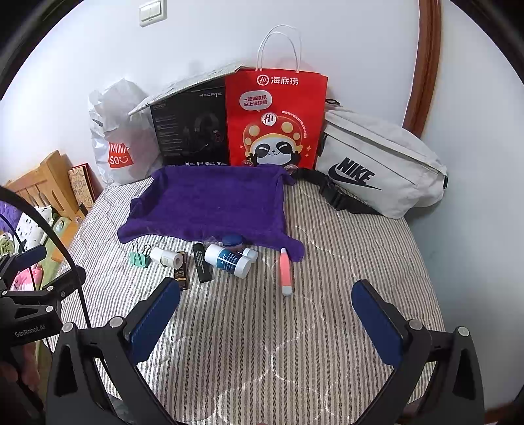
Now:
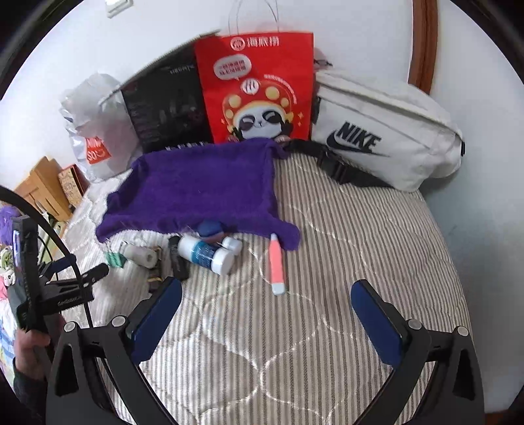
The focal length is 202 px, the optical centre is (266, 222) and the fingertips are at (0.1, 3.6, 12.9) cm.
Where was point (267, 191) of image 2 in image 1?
[278, 213]
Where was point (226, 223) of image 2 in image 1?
[245, 237]
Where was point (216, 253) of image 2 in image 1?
[239, 260]
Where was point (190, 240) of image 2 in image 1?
[215, 248]
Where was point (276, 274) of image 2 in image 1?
[285, 279]
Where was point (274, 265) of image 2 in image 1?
[283, 272]
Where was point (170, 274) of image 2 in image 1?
[194, 275]
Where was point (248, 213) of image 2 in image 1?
[262, 230]
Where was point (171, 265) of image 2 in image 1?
[196, 268]
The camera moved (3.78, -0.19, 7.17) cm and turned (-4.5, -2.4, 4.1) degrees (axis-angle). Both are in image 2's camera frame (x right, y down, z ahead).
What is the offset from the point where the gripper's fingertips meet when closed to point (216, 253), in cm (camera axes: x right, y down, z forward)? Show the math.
Match in image 1: (239, 260)
Lens distortion: small
Corrected for the turn = (239, 260) rotated by (4.5, 2.4, -4.1) degrees = (250, 245)
Disparity in x = 250 - 216 = 34 px
Pixels from centre = 250 - 266 = -16 px
Depth = (focal length × move right - pixels from centre × move ahead) / disparity = (202 × 3.78 - (-16) × 7.17) / 34 = (763.56 - (-114.72)) / 34 = 878.28 / 34 = 25.8 cm
Right of the camera ≈ -6.5 cm
Down from the camera ≈ 4.1 cm
From the fingertips = (right, down, depth) - fingertips = (-6.5, 4.1, 25.8) - (0.1, 3.6, 12.9) = (-6.6, 0.5, 12.9) cm
Between the fingers? no
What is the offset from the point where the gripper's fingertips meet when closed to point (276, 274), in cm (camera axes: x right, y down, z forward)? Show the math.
Match in image 1: (285, 279)
Lens distortion: small
Corrected for the turn = (285, 279) rotated by (4.5, 2.4, -4.1) degrees = (297, 261)
Disparity in x = 297 - 276 = 21 px
Pixels from centre = 297 - 266 = 31 px
Depth = (focal length × move right - pixels from centre × move ahead) / disparity = (202 × 3.78 - 31 × 7.17) / 21 = (763.56 - 222.27) / 21 = 541.29 / 21 = 25.8 cm
Right of the camera ≈ 1.3 cm
Down from the camera ≈ 6.9 cm
From the fingertips = (right, down, depth) - fingertips = (1.3, 6.9, 25.8) - (0.1, 3.6, 12.9) = (1.2, 3.3, 12.9) cm
Between the fingers? no
